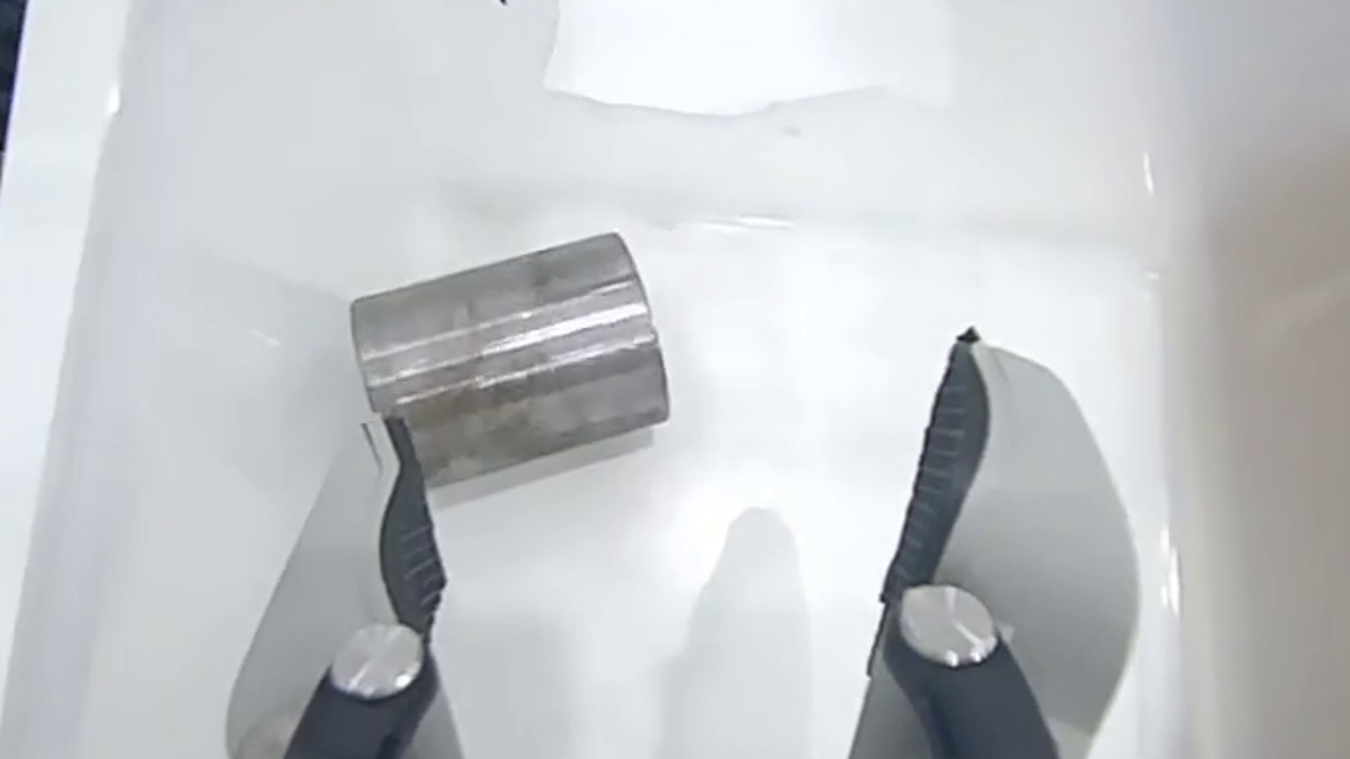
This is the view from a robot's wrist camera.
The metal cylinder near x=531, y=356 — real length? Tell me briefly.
Maybe 5.1 cm.
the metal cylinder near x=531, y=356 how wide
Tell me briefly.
The metal cylinder near x=531, y=356: about 3.6 cm.
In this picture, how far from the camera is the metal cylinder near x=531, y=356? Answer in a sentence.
I'd say 16.9 cm.
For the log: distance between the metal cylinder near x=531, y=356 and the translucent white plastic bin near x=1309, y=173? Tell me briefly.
Somewhere around 13.8 cm.
